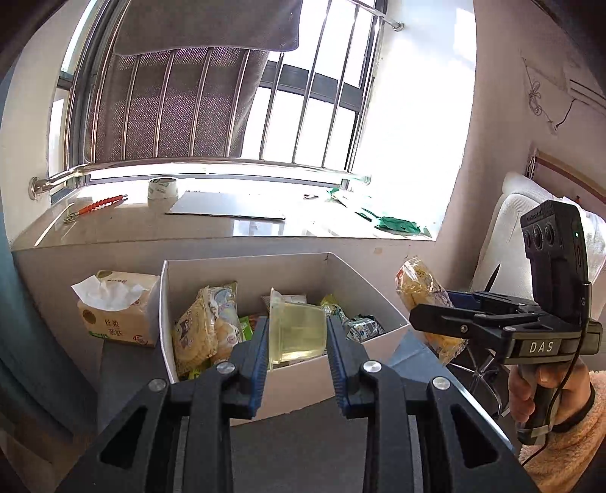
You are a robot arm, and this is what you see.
the yellow chip bag seen at x=193, y=334 distance from viewpoint (cm) = 23.9
the pale sill seen at x=227, y=224 camera distance (cm) = 46.2
point x=353, y=237 depth (from camera) (cm) = 53.1
the flat grey board seen at x=227, y=206 z-depth (cm) = 55.6
lens-to-dark grey table seen at x=303, y=448 distance (cm) = 21.7
point x=190, y=120 range from camera (cm) = 61.0
